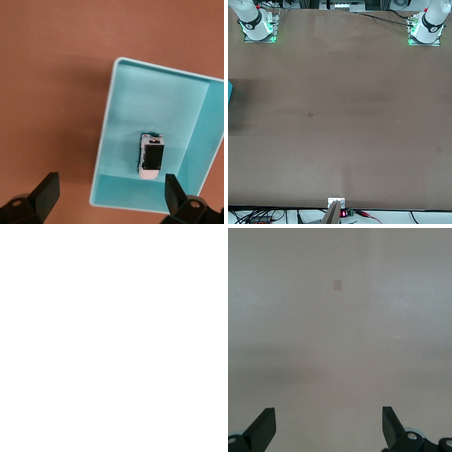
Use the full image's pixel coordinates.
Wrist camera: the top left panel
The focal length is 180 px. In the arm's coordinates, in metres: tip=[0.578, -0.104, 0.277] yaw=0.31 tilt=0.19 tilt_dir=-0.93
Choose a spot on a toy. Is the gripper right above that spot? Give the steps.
Toy: at (152, 156)
Where the gripper would land: (112, 104)
Gap right in the picture ≈ 0.088 m
Gap up in the picture ≈ -0.115 m
Picture right, in the arm's axes = (cos(yaw), sin(yaw)) = (cos(0.31), sin(0.31)) = (0.952, 0.305)
Picture up, in the arm's axes = (-sin(yaw), cos(yaw)) = (-0.305, 0.952)
Move = gap right × picture right + gap up × picture up = 0.088 × (0.952, 0.305) + (-0.115) × (-0.305, 0.952) = (0.119, -0.083) m
Target = tip + move = (0.578, -0.104) + (0.119, -0.083) = (0.697, -0.187) m
Distance to move = √(0.119² + (-0.083)²) = 0.145 m
Lined up (within 0.02 m)? 0.145 ≥ 0.02, so no
